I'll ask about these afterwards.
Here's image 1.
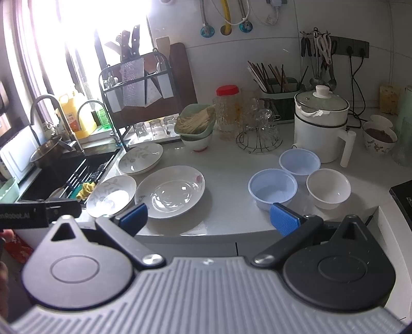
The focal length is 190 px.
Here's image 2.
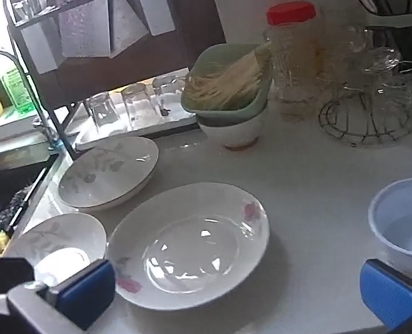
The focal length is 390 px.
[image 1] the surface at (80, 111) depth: 88.5 centimeters
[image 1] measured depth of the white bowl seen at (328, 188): 42.7 centimeters
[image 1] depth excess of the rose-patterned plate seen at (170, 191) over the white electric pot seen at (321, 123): 9.4 centimeters
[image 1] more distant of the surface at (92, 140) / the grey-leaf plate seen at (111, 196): the surface at (92, 140)
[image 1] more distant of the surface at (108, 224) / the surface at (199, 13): the surface at (199, 13)
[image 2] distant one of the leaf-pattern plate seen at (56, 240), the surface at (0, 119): the surface at (0, 119)
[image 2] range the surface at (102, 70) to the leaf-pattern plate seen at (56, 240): 33.0 centimeters
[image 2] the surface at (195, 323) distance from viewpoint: 39.9 centimeters
